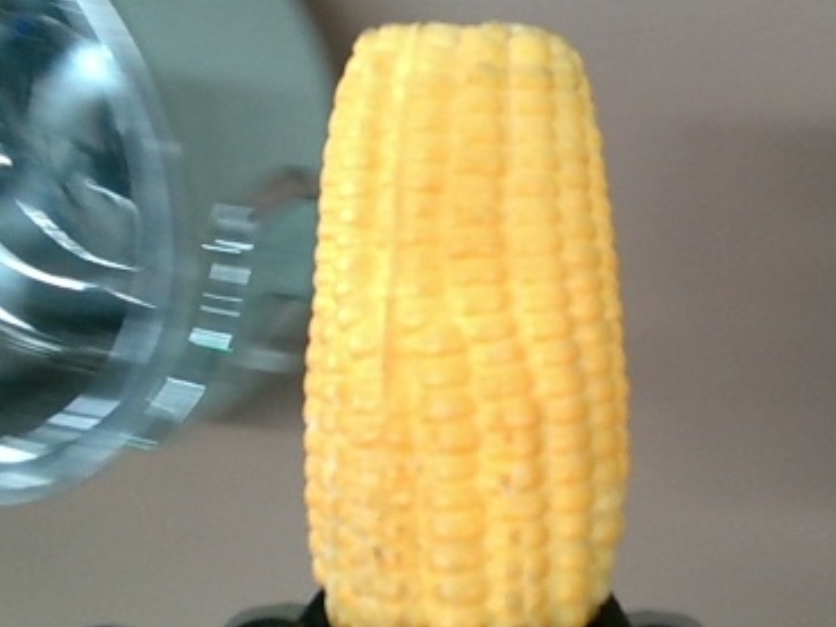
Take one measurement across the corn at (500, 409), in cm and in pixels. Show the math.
Physical span ~ 4.5 cm
Endpoints: (306, 409), (626, 409)
Span in pixels = 626 - 306 = 320 px
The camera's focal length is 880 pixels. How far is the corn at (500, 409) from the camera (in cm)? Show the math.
Distance from the camera = focal length * physical span / span in pixels = 880 * 4.5 / 320 = 12.4 cm
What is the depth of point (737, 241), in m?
0.37
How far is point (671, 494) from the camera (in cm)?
41.2
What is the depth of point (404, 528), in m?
0.12
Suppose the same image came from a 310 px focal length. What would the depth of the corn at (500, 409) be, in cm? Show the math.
Distance from the camera = focal length * physical span / span in pixels = 310 * 4.5 / 320 = 4.4 cm
